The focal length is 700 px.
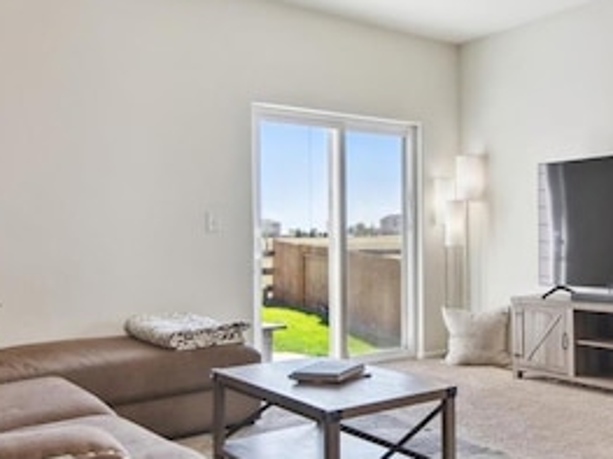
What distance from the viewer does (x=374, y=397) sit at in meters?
2.57

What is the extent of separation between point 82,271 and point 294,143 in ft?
5.80

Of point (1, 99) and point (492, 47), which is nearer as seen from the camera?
point (1, 99)

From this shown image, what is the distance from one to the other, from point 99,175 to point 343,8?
206cm

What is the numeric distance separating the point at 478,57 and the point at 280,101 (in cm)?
184

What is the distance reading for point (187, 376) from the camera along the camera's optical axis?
3.85 metres

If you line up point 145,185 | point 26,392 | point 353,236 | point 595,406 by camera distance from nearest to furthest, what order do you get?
point 26,392 < point 595,406 < point 145,185 < point 353,236

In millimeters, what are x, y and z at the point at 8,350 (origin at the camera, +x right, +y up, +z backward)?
(-1486, -635, -4007)

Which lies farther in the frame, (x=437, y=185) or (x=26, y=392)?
(x=437, y=185)

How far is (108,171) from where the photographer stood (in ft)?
15.0

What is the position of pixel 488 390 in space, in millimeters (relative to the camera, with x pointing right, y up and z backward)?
(1208, -1066, -4454)

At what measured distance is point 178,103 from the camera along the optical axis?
4.78m

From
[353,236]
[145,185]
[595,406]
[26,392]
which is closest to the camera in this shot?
[26,392]

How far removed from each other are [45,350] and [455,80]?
386cm

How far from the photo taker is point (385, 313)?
577 centimetres

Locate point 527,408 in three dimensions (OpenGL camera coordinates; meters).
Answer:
(1.31, -1.06, -3.92)

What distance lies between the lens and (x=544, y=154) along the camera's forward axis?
204 inches

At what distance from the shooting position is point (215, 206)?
4.90 metres

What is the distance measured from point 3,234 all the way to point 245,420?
71.1 inches

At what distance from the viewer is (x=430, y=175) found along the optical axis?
5863mm

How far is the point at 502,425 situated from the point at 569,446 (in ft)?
1.59

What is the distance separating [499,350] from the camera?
17.2ft

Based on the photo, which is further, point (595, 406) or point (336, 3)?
point (336, 3)
